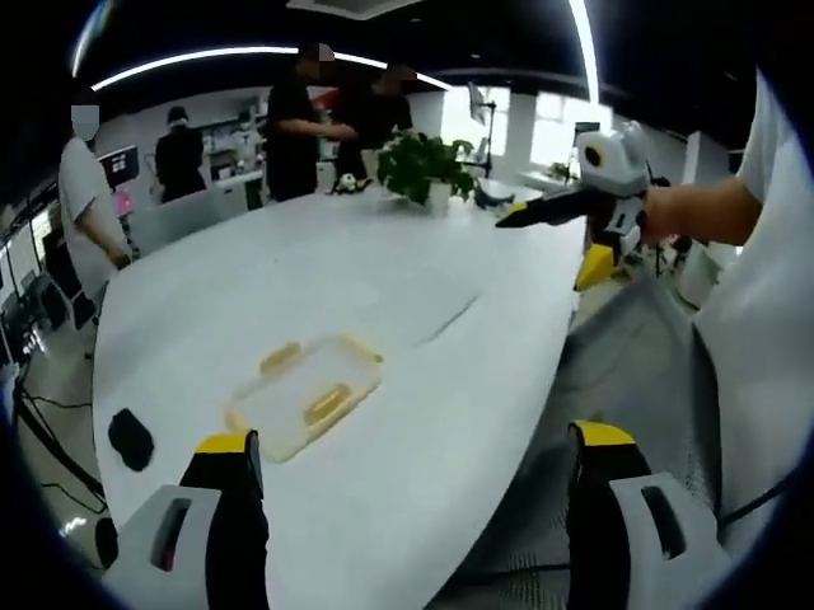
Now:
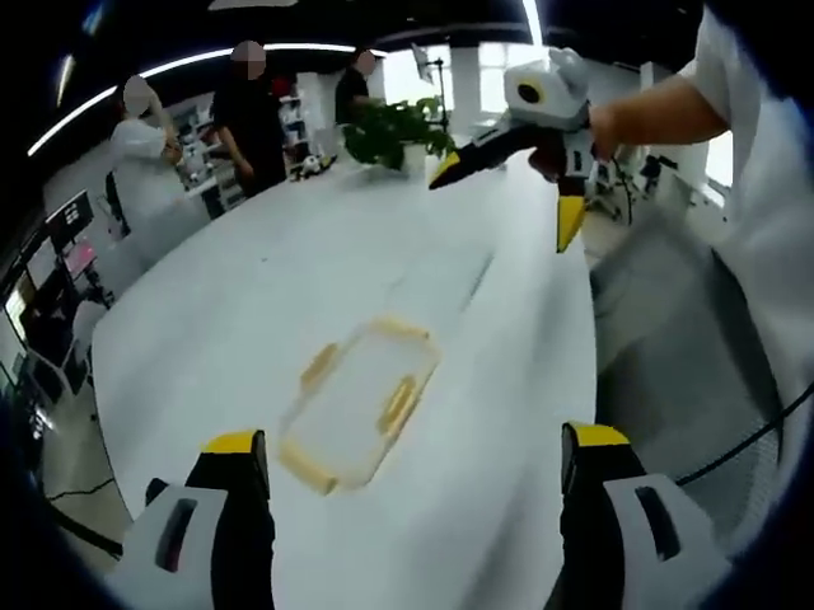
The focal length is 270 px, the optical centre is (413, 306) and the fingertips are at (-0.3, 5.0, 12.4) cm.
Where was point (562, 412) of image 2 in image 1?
[490, 453]
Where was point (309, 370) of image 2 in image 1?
[270, 359]
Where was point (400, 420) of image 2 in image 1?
[327, 419]
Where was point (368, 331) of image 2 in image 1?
[333, 342]
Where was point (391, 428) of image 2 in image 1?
[316, 423]
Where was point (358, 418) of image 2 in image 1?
[296, 409]
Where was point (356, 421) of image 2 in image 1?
[290, 408]
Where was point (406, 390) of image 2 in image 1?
[339, 396]
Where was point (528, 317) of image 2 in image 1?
[484, 363]
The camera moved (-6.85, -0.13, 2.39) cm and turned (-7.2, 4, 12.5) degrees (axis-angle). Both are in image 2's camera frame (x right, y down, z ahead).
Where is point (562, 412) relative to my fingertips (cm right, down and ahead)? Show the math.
In image 1: (490, 453)
Lens distortion: too large to triangulate
Depth by eye ≈ 22.4 cm
Right of the camera ≈ 14.8 cm
Down from the camera ≈ 10.6 cm
Offset = (right, down, depth) − fingertips = (14.8, 10.6, 22.4) − (-0.3, 5.0, 12.4) = (15.1, 5.6, 10.0) cm
Between the fingers? no
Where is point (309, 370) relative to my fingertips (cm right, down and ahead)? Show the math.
In image 1: (270, 359)
Lens distortion: too large to triangulate
Depth by eye ≈ 25.1 cm
Right of the camera ≈ -10.4 cm
Down from the camera ≈ 6.4 cm
Offset = (right, down, depth) − fingertips = (-10.4, 6.4, 25.1) − (-0.3, 5.0, 12.4) = (-10.1, 1.4, 12.7) cm
Between the fingers? no
